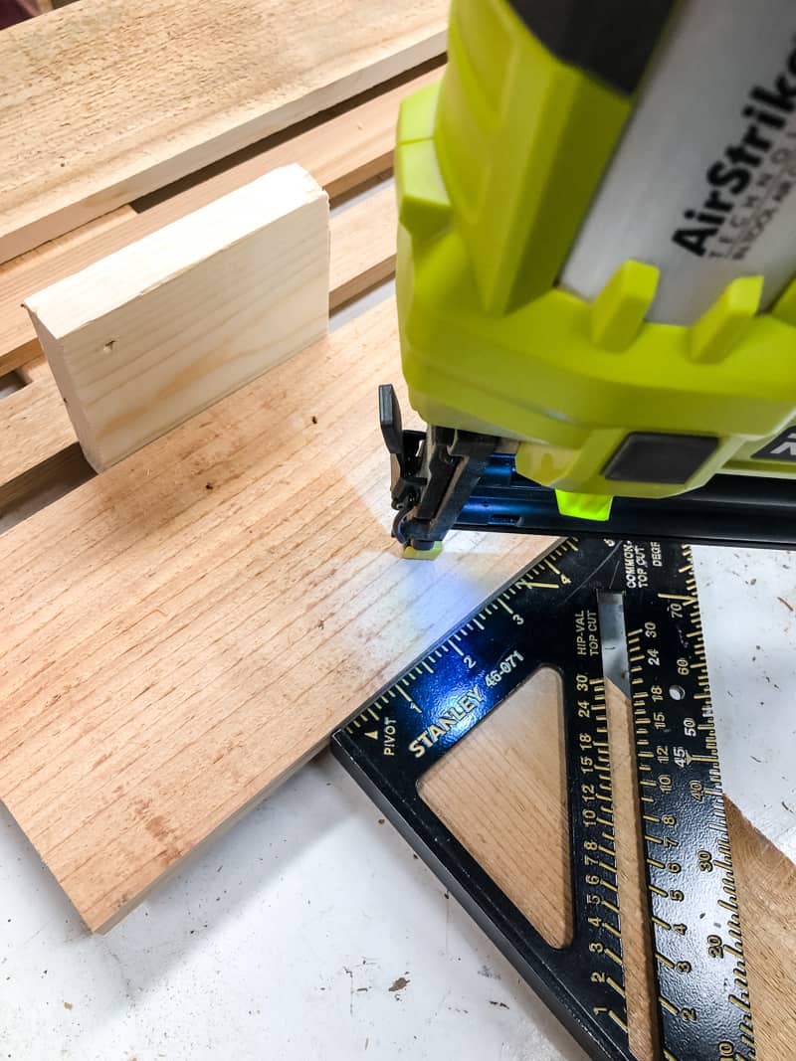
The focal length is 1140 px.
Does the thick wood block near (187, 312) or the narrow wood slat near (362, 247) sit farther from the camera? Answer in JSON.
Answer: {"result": "narrow wood slat"}
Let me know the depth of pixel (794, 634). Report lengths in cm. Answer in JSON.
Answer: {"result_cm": 52.2}
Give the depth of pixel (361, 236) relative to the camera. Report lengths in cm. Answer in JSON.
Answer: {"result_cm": 55.6}
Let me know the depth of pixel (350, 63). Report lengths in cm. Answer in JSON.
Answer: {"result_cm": 58.0}
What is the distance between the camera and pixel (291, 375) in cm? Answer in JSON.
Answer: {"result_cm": 51.9}
